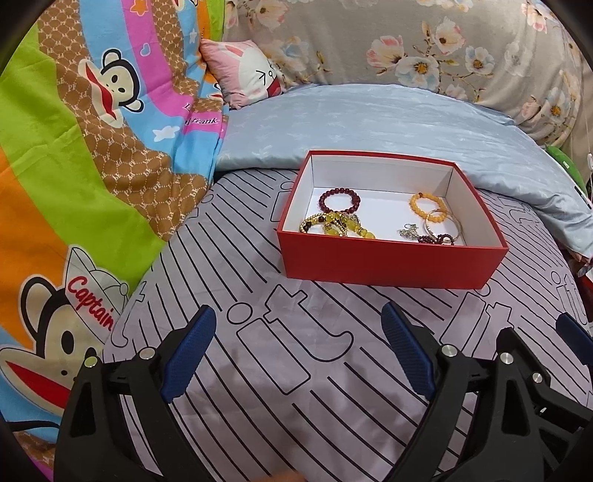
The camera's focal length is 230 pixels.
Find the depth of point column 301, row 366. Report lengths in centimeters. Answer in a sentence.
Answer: The distance from the camera to point column 301, row 366 is 17.3 centimeters.
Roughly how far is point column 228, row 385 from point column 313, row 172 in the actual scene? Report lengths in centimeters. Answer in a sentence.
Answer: Between point column 228, row 385 and point column 313, row 172, the distance is 30.6 centimeters.
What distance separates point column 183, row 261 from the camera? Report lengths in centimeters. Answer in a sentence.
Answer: The camera sees point column 183, row 261 at a depth of 26.9 centimeters.
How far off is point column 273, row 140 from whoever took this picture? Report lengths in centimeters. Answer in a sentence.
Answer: Along the camera's viewing axis, point column 273, row 140 is 44.1 centimeters out.
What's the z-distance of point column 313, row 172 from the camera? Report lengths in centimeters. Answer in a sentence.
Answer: The range from the camera to point column 313, row 172 is 34.5 centimeters.
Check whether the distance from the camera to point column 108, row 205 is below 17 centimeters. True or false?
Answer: false
